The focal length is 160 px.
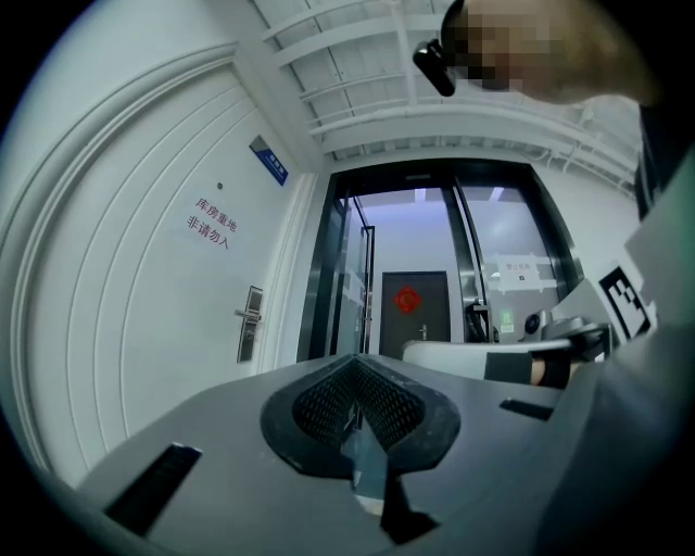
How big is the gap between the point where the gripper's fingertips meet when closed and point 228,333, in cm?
62.5

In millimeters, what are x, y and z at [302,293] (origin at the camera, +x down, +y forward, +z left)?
(97, 934, 272)

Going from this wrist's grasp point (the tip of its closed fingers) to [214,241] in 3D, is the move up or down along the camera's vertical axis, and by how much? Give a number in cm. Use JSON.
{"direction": "up", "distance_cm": 17.6}

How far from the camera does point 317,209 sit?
1120mm

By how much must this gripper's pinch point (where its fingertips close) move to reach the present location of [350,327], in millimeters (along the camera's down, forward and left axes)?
(336, 1125, -2)

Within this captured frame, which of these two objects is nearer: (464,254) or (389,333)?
(464,254)

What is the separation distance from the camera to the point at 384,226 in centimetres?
412.2

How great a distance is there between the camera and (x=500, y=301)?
2.841ft

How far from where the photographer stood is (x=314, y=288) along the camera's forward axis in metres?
0.974

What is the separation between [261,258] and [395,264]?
3389 mm

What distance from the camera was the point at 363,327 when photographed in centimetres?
151.1

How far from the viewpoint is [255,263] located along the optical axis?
65.1 centimetres

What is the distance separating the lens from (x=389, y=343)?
3138 millimetres

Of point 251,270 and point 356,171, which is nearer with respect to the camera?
point 251,270

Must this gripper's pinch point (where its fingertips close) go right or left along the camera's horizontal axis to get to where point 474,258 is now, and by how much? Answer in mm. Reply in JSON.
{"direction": "right", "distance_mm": 718}

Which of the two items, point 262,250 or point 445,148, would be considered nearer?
point 262,250

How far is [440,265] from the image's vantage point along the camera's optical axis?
347.9 centimetres

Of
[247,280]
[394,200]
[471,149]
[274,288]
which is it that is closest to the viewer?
[247,280]

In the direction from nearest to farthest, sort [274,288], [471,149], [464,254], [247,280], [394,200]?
[247,280], [274,288], [464,254], [471,149], [394,200]

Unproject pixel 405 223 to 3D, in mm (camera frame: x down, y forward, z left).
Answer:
(-1415, 4041, -1479)

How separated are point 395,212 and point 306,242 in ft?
12.724

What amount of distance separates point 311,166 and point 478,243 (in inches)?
46.80

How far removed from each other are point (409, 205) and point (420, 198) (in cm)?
43.0

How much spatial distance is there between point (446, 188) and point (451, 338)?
113.78 inches

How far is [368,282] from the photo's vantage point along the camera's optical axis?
5.476ft

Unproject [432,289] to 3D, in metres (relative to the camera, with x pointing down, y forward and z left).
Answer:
(0.267, 3.333, -1.822)

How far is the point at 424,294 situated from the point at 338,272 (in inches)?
113.29
